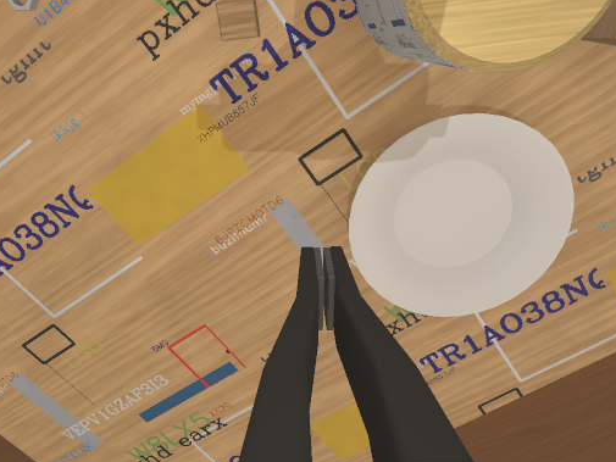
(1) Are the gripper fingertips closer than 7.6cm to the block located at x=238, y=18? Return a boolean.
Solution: False
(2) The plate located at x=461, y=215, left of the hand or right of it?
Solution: Right
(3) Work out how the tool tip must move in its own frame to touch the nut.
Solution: 16.0cm left; 8.8cm up; 13.6cm forward
